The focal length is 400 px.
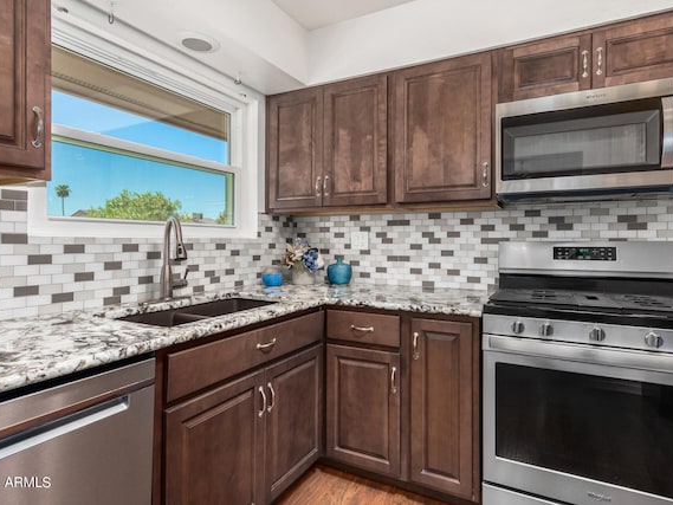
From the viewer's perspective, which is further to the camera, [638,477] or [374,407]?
[374,407]

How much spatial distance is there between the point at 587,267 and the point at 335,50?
1884 mm

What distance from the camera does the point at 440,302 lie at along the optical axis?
1895 millimetres

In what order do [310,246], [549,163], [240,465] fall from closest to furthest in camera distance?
[240,465], [549,163], [310,246]

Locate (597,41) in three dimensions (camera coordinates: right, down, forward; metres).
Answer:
(1.18, -0.95, 1.76)

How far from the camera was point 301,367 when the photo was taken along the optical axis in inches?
73.2

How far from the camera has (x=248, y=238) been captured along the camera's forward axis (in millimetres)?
2549

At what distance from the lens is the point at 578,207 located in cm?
208

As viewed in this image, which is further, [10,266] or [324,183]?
[324,183]

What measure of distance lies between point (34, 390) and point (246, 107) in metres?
2.13

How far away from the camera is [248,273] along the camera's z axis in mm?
2521

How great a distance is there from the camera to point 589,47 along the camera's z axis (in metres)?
1.78

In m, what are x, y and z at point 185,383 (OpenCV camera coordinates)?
(-0.48, 0.42, 1.27)

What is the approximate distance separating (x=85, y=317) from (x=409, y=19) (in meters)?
2.16

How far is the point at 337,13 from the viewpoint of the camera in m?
2.35

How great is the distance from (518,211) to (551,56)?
2.59ft

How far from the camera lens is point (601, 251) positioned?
1.96 m

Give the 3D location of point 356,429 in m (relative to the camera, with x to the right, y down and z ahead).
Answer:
(0.10, 0.88, 1.97)

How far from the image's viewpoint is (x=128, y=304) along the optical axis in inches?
70.2

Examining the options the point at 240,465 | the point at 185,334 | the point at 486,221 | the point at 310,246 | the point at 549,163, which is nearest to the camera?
the point at 185,334

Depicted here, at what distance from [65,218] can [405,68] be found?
1819 mm

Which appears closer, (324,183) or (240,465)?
(240,465)

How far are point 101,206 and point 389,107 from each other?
156 cm
